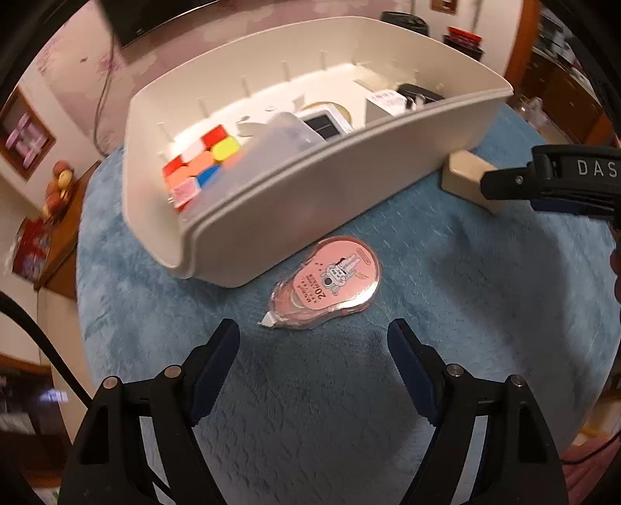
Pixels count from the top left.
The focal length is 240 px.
After releasing the pink correction tape, which way in the camera image should the wrist move to get to the white block at [464, 169], right or left?
=> Right
If something is placed just left of the pink correction tape in the picture, is it on the side of the pink correction tape that faces the white block at [464, 169]?
=> No
